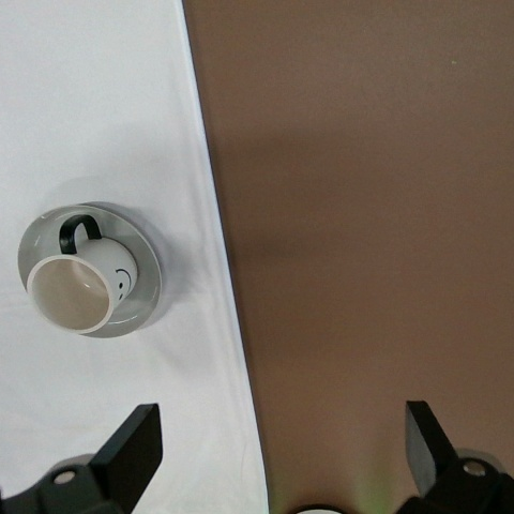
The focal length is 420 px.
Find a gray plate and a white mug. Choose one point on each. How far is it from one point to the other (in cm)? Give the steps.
Gray plate: pixel (41, 238), depth ≈ 52.4 cm
White mug: pixel (76, 286), depth ≈ 53.3 cm
Gap in the image plane ≈ 7.4 cm
Depth gap = 53.3 - 52.4 = 0.9 cm
Distance = √(gap in the image plane² + depth gap²) = √(7.4² + 0.9²) = 7.5 cm
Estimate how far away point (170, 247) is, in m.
0.534
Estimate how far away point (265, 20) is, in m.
0.440
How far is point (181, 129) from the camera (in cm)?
48.2
